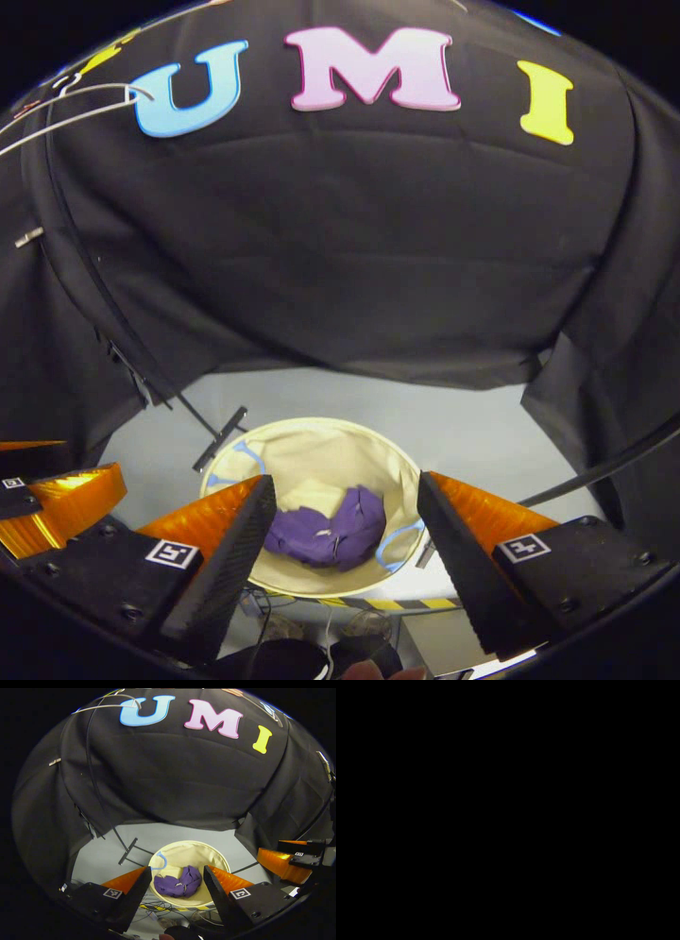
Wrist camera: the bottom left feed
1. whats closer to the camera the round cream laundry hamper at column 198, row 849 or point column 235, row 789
The round cream laundry hamper at column 198, row 849.
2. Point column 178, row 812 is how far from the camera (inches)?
Roughly 37.6 in.
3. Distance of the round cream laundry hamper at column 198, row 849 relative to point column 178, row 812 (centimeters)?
Roughly 46.4 cm.
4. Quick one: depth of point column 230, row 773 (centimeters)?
Roughly 64.4 cm.
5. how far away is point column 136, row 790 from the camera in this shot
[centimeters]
Roughly 76.7 cm.
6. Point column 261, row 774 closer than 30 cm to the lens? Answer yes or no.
No.
